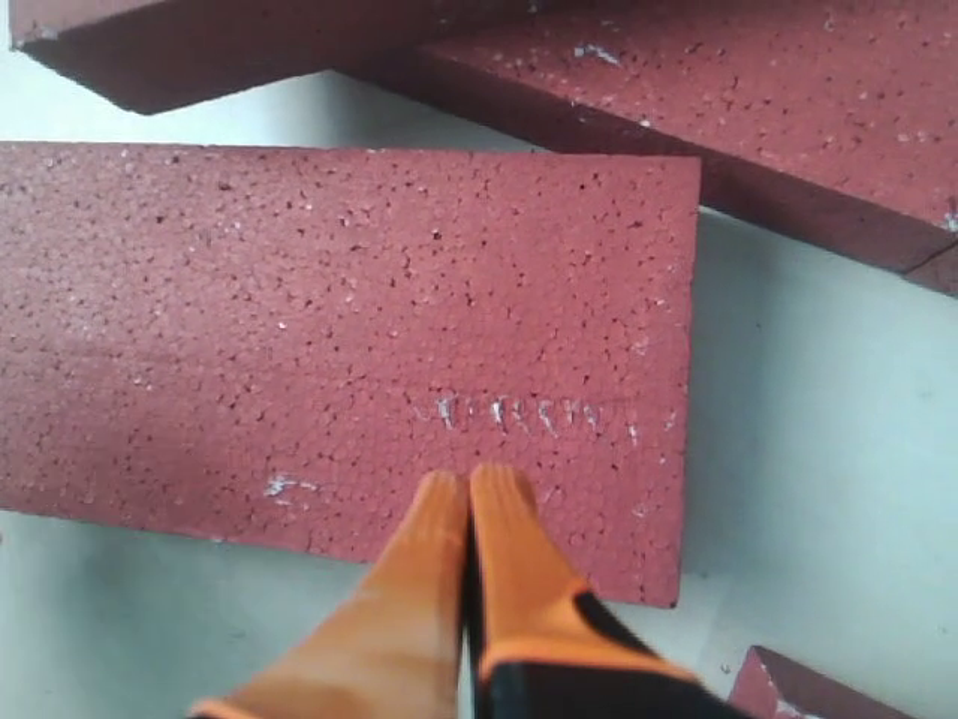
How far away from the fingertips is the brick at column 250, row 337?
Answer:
Around 11.8 cm
